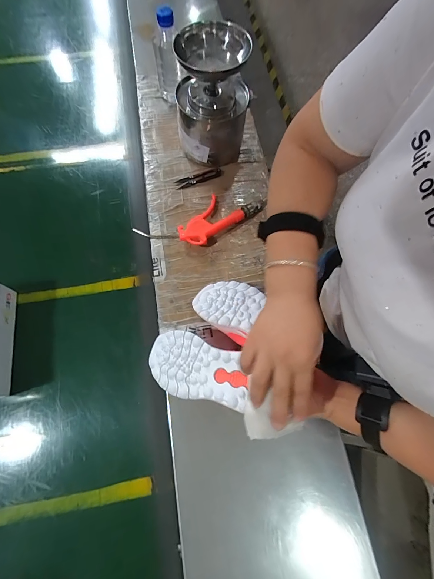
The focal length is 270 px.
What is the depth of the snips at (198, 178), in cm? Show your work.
Edges: (175, 186), (221, 170)
True size ≈ 10.4 cm
Apparent size = √((221 - 175)² + (186 - 170)²) = 49 px
Distance = focal length × true size / apparent size = 270 × 10.4 / 49 = 57.3 cm
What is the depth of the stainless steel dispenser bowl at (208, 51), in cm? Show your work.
Edges: (173, 48), (252, 48)
True size ≈ 13.3 cm
Apparent size = 252 - 173 = 79 px
Distance = focal length × true size / apparent size = 270 × 13.3 / 79 = 45.5 cm
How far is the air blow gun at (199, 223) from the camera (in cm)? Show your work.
Edges: (132, 231), (265, 201)
True size ≈ 26.8 cm
Apparent size = √((265 - 132)² + (231 - 201)²) = 136 px
Distance = focal length × true size / apparent size = 270 × 26.8 / 136 = 53.2 cm
